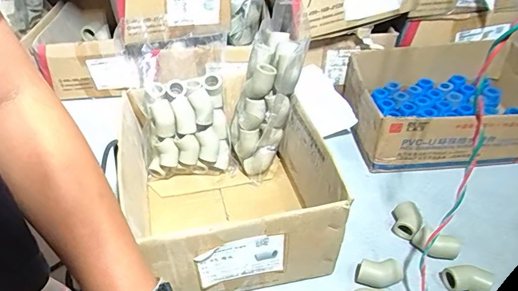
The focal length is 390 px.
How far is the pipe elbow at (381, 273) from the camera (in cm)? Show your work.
Endpoints: (354, 275), (402, 273)
Real size: about 5.6 cm
Apparent size = sqrt((402 - 354)^2 + (275 - 273)^2) = 48 px
Depth = focal length * real size / apparent size = 390 * 5.6 / 48 = 45.5 cm
